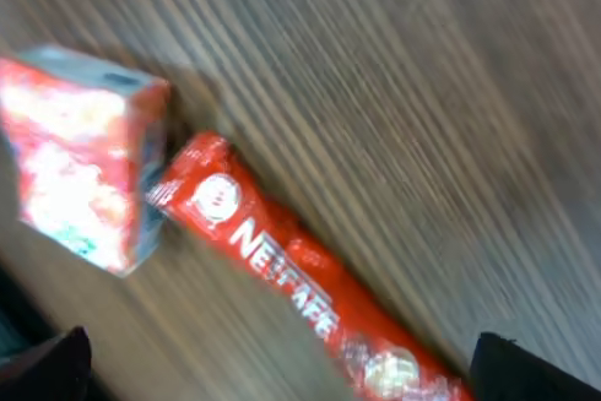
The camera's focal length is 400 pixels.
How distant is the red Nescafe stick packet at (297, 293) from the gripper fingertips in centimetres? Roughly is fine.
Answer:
4
